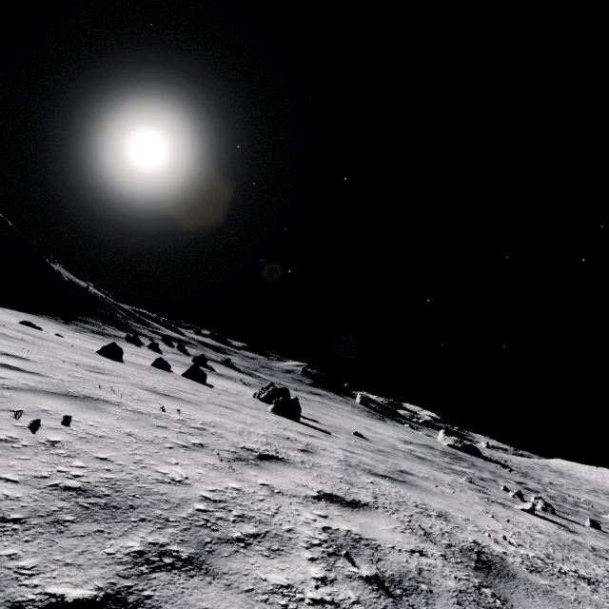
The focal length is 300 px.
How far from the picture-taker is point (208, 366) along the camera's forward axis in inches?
1443

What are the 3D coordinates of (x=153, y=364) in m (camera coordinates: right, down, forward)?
(-8.99, 3.60, 18.16)

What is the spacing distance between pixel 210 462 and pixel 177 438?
63 centimetres

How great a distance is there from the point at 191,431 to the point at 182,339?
63.8 m

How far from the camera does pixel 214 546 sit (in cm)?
139

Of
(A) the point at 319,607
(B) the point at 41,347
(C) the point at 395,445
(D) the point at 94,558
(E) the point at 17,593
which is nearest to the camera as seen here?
(E) the point at 17,593

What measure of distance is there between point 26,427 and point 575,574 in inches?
188

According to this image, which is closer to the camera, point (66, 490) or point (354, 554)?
point (66, 490)

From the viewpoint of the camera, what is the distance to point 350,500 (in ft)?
9.36

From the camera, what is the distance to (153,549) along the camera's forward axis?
123cm

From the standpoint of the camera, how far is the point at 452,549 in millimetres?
2410

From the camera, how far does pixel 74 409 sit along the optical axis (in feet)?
9.26

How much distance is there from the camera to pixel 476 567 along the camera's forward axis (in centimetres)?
219

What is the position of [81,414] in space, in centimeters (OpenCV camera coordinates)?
(-201, 99, 274)

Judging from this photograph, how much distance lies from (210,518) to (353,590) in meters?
0.79

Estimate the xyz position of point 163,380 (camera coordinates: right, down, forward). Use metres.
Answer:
(-4.17, 2.23, 8.99)

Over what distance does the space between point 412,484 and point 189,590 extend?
469 cm

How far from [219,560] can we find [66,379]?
13.1 ft

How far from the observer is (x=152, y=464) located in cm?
212

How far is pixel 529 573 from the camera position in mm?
2447

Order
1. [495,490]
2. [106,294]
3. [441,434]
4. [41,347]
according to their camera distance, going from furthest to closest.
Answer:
[106,294] > [441,434] > [495,490] > [41,347]

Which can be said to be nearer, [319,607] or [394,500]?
[319,607]

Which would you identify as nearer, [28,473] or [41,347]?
[28,473]
